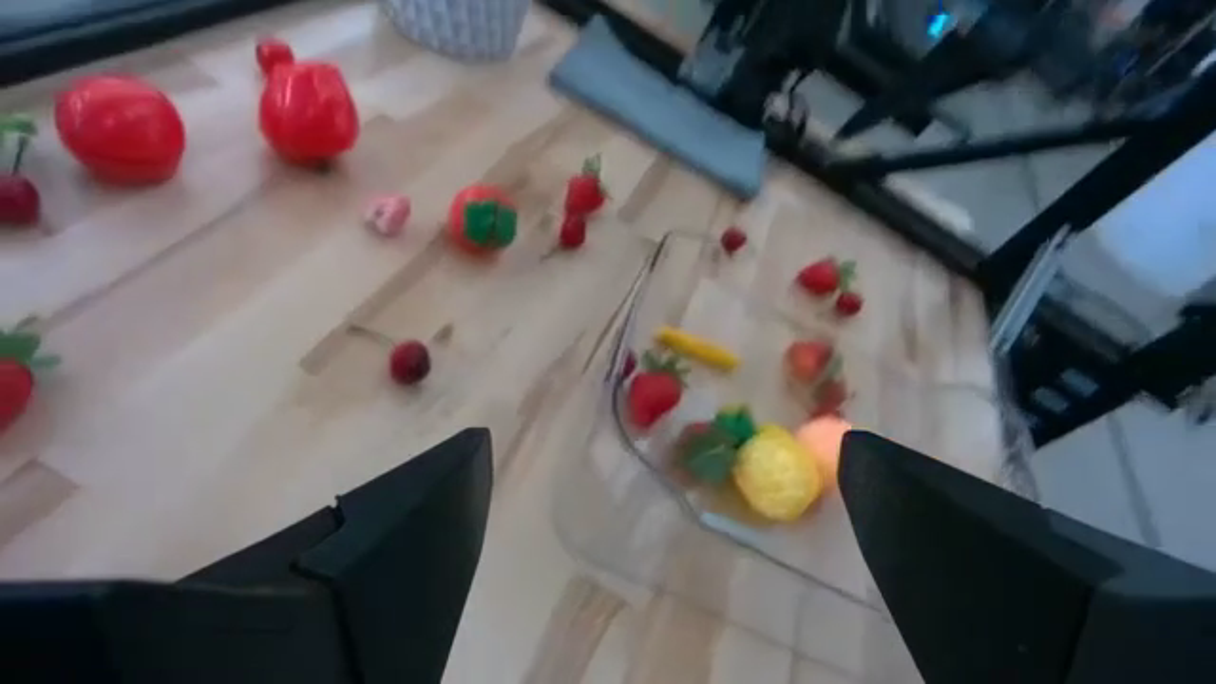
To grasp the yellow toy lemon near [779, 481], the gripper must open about 0.050 meters.
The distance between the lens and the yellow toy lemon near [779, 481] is 0.365 meters.
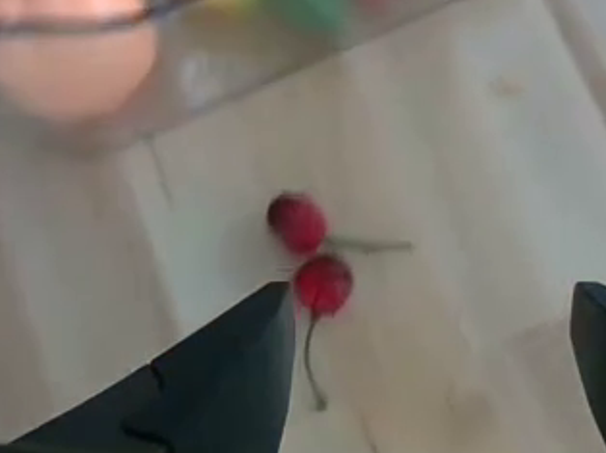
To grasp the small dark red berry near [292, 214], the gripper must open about 0.023 meters.
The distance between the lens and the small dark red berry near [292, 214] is 0.209 meters.
